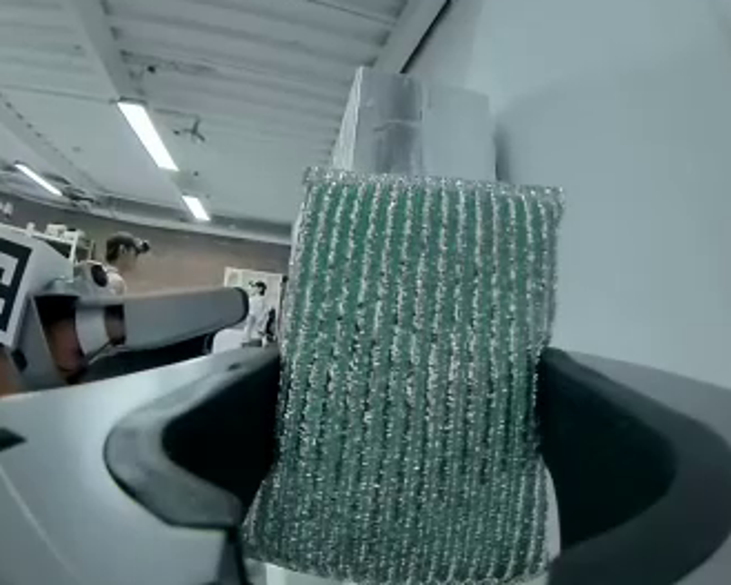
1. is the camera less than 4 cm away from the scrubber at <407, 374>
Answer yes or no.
No
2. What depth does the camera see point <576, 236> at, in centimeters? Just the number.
58.7
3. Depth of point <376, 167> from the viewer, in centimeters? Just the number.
66.7
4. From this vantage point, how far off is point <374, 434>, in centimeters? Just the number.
8.5
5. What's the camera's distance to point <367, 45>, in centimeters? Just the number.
162.2
